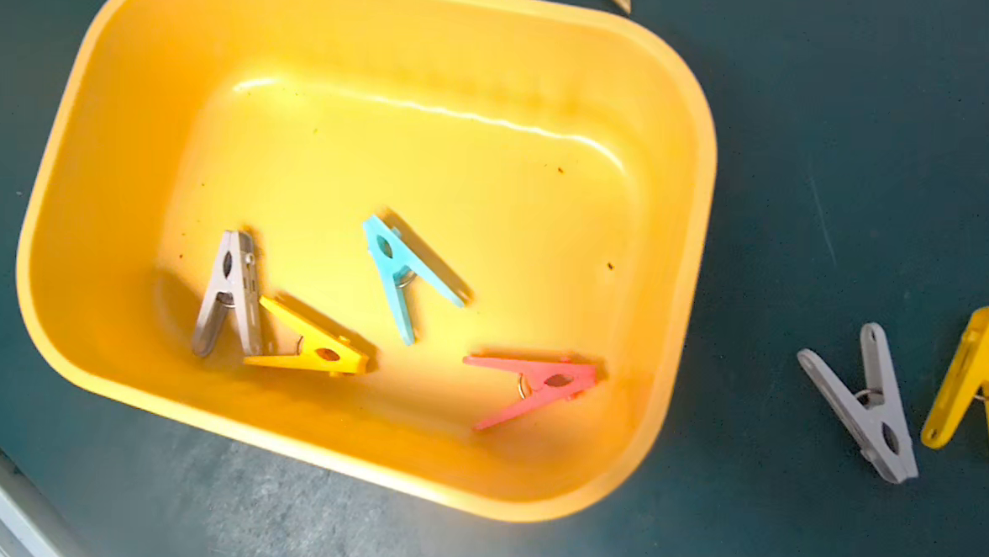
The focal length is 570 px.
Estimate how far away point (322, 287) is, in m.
0.27
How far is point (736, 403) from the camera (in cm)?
23.8
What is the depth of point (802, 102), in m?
0.25
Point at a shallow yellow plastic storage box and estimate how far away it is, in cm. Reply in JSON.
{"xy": [340, 20], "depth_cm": 24.7}
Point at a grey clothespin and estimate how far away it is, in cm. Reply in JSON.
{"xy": [228, 294], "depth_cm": 26.5}
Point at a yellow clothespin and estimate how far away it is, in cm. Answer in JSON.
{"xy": [310, 342], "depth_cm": 25.5}
